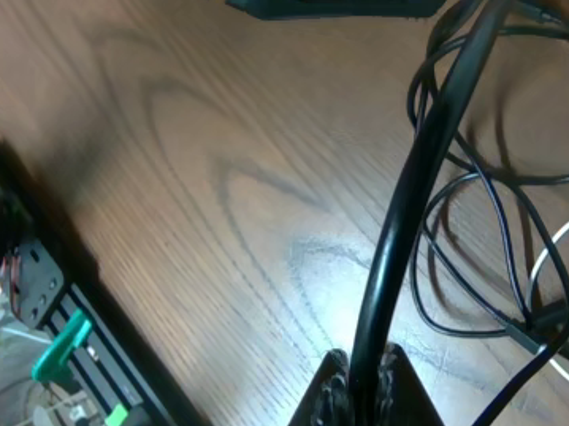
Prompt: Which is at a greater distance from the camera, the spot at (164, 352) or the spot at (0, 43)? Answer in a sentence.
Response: The spot at (0, 43) is the farther one.

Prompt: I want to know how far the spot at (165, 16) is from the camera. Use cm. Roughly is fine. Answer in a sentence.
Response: The camera is 47 cm from the spot at (165, 16).

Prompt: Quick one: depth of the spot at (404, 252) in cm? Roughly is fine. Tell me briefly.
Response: Close to 9 cm.

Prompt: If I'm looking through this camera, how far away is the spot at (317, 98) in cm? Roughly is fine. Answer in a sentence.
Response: It's about 38 cm away.

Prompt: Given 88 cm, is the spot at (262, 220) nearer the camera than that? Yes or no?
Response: Yes.

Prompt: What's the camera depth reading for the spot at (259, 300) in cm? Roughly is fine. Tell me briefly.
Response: Around 40 cm.

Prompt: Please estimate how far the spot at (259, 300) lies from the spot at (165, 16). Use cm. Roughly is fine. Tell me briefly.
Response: Around 26 cm, point to point.

